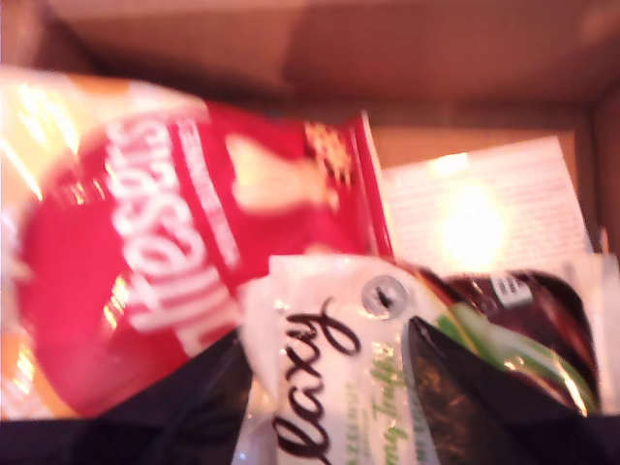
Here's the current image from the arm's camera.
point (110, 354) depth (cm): 10.8
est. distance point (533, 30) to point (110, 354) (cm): 15.6
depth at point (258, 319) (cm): 11.5
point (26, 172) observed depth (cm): 11.4
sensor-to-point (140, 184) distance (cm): 12.2
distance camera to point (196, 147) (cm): 12.9
